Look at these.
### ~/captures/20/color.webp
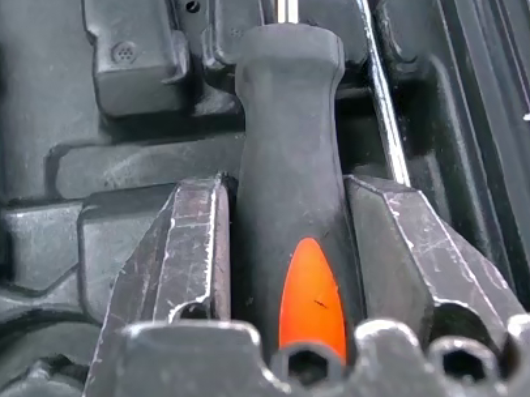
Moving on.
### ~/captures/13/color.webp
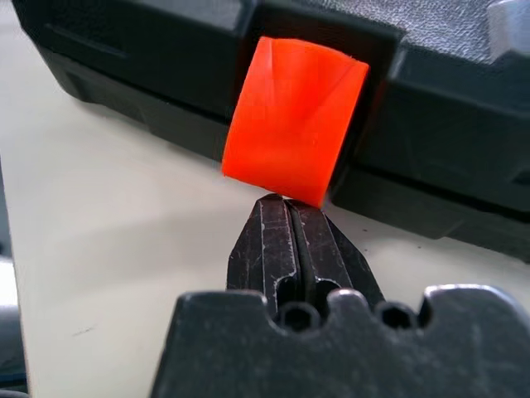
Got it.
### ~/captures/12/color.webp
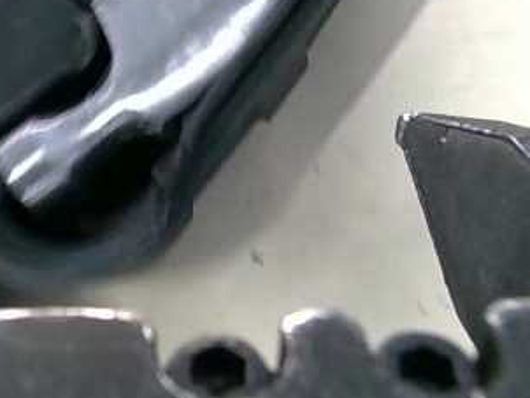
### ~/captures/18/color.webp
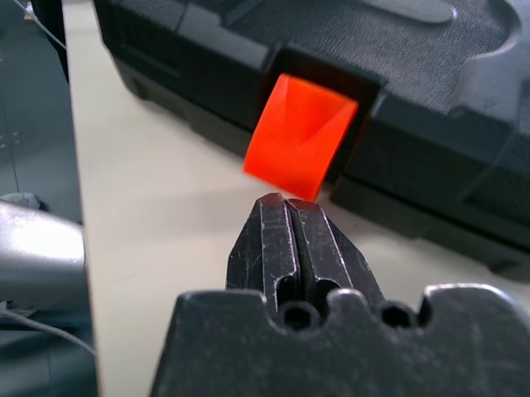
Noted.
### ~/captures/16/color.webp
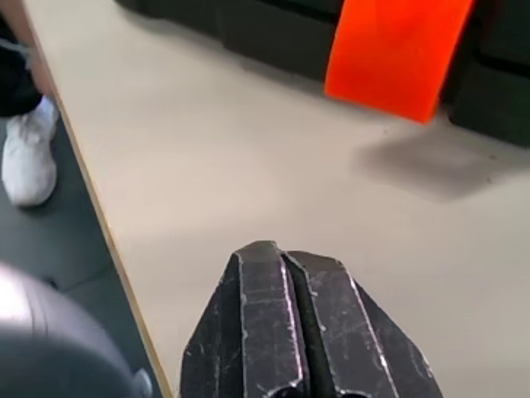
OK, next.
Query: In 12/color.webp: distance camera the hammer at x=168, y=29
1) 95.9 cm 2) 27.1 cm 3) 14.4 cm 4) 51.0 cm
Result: 3
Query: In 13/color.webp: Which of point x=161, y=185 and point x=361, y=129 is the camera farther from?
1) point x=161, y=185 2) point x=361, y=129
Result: 1
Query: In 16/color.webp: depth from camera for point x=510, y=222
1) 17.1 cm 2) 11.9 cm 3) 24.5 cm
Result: 1
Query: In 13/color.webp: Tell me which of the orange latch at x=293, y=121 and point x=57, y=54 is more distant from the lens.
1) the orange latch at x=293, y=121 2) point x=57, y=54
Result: 2
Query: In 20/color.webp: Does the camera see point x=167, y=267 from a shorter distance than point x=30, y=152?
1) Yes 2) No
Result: 1
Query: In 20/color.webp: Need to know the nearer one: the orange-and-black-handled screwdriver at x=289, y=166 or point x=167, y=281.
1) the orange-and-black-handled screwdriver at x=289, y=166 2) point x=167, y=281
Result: 2
